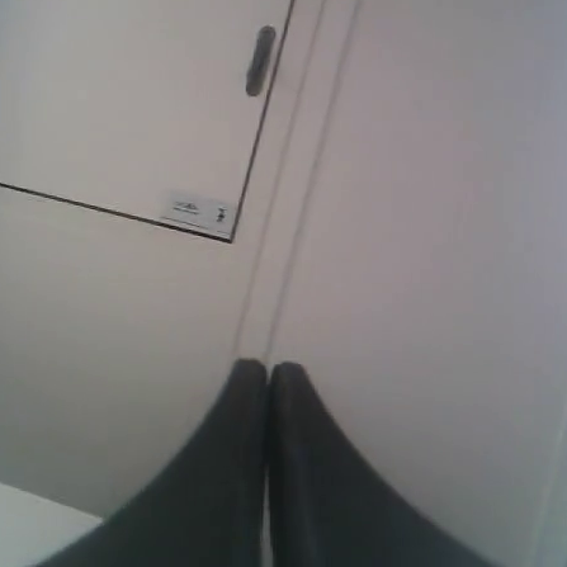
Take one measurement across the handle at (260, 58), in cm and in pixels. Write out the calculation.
Physical size ≈ 11.0 cm
Endpoints: (250, 96), (270, 25)
Apparent size = √((270 - 250)² + (96 - 25)²) = 74 px
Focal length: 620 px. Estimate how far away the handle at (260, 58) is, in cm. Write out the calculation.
Distance = focal length × physical size / apparent size = 620 × 11.0 / 74 = 92.2 cm
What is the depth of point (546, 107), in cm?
88.3
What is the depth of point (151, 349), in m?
1.024
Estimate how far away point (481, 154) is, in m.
0.901
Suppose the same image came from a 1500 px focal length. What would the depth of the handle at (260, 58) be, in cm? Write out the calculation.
Distance = focal length × physical size / apparent size = 1500 × 11.0 / 74 = 223.0 cm
